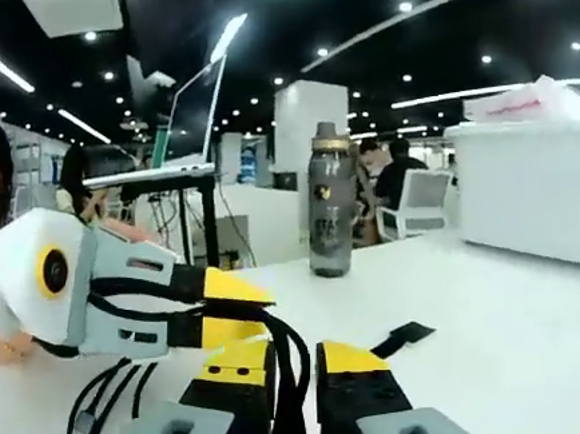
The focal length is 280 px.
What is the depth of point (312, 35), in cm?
351.9
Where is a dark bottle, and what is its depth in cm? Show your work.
Location: (332, 170)
Opposite edges: (309, 199), (353, 199)
Size in the image = 353 - 309 = 44 px
True size ~ 6.9 cm
Depth = focal length * true size / size in the image = 280 * 6.9 / 44 = 43.9 cm
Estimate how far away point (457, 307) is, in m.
0.31
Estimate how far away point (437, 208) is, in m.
2.22
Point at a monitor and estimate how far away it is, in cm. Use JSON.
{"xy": [189, 134], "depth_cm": 61.7}
